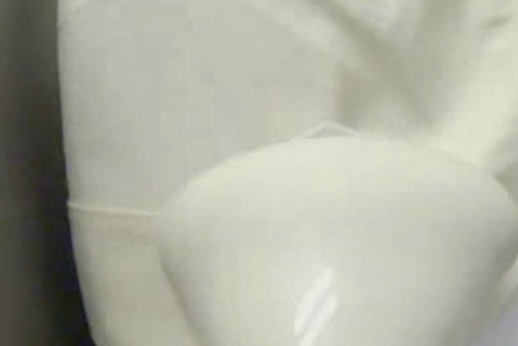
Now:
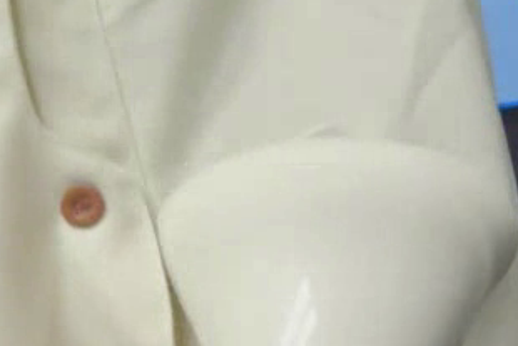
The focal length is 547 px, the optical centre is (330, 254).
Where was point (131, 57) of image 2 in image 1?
out of view
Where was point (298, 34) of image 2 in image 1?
out of view
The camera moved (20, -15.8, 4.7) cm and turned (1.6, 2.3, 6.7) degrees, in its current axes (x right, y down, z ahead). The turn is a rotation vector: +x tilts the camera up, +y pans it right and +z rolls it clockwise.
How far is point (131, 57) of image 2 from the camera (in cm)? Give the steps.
Match in image 1: out of view, so can't triangulate
Estimated depth: about 17.3 cm
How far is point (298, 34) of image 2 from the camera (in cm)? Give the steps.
Match in image 1: out of view, so can't triangulate
Estimated depth: about 18.9 cm
